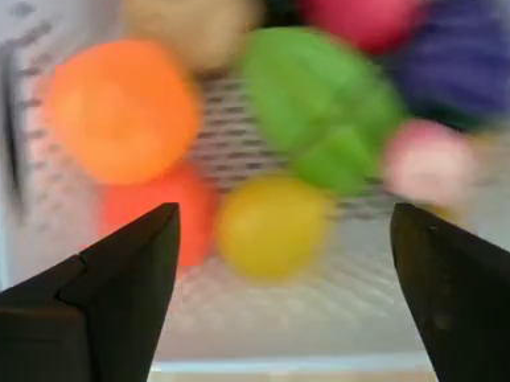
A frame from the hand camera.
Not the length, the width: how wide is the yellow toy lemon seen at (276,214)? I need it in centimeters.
4.1
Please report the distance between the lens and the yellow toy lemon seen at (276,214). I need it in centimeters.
15.7
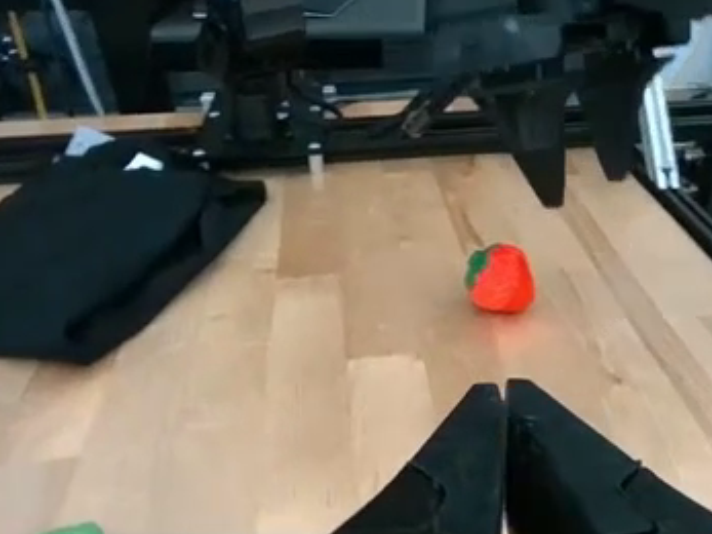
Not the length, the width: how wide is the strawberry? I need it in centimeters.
4.3
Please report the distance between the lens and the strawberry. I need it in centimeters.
43.0
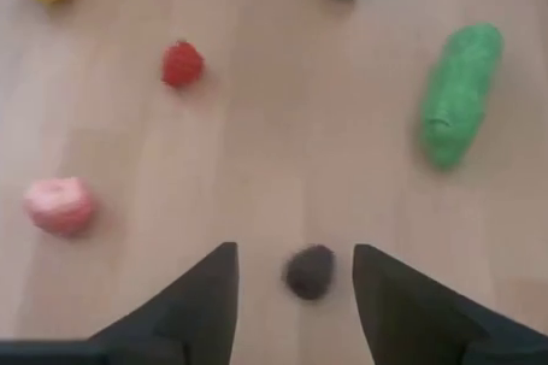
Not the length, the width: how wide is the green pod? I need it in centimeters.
2.8
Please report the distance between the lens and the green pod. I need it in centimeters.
20.1
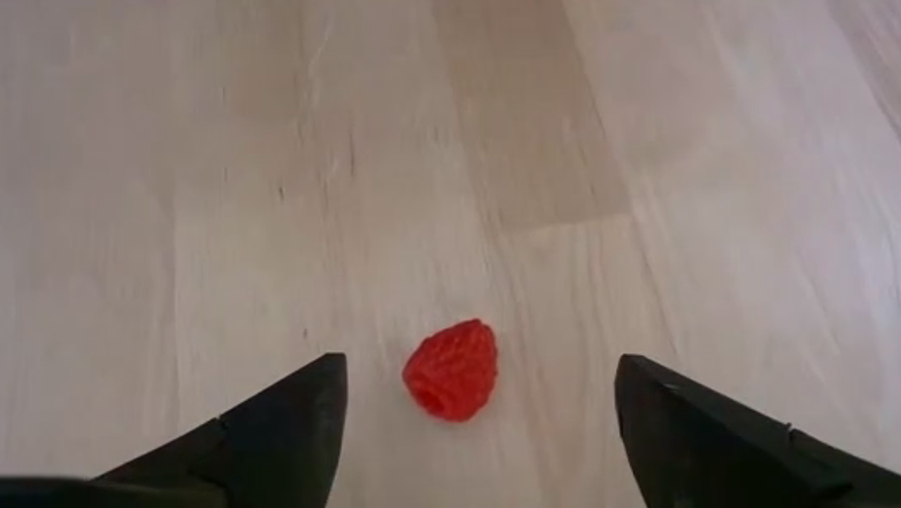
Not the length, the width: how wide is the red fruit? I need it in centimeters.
2.6
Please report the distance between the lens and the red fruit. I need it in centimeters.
13.3
